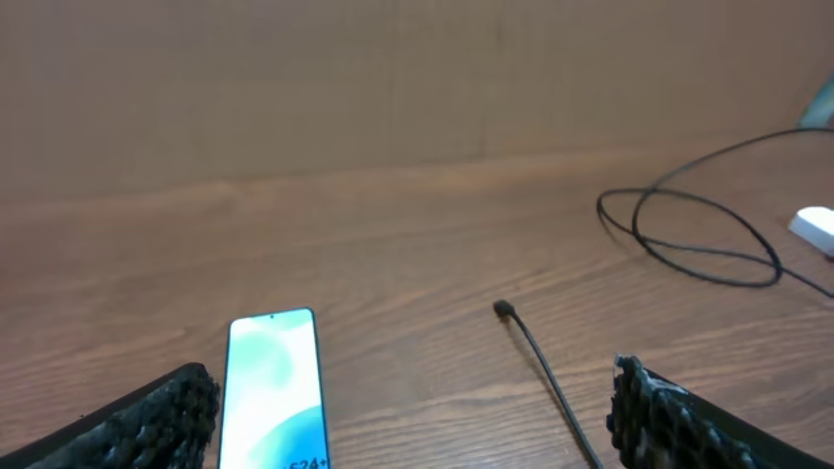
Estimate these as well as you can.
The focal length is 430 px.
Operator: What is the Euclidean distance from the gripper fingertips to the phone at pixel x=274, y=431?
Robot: Approximately 26.0 cm.
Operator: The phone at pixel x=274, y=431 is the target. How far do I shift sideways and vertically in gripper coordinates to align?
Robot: Left by 10.4 cm and down by 19.2 cm.
